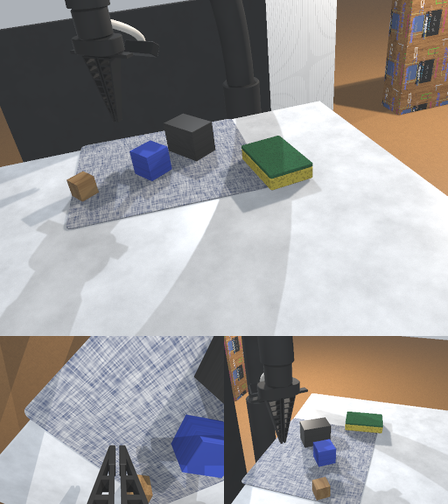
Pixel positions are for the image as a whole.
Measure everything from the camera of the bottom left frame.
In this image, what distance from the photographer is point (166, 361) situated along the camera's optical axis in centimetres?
15.3

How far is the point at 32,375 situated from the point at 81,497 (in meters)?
0.747

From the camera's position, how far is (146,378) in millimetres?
163

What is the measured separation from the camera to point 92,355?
0.153 meters

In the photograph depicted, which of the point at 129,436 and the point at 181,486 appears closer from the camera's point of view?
the point at 129,436

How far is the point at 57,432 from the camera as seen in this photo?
20.7 cm

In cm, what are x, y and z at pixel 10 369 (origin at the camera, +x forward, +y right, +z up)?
(82.6, -51.0, 25.3)

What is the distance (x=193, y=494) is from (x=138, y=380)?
0.228 metres

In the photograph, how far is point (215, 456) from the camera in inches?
6.20

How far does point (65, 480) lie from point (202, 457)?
20.4 cm

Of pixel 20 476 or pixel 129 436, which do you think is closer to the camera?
pixel 129 436

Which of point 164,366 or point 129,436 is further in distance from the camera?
point 129,436

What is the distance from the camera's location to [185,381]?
0.536ft

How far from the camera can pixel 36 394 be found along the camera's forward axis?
0.900m

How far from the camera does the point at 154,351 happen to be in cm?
14.8

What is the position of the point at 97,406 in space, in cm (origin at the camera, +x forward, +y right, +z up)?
(18.4, -1.6, 1.5)

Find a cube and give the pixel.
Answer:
(206, 447)

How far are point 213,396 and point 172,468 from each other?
118 millimetres
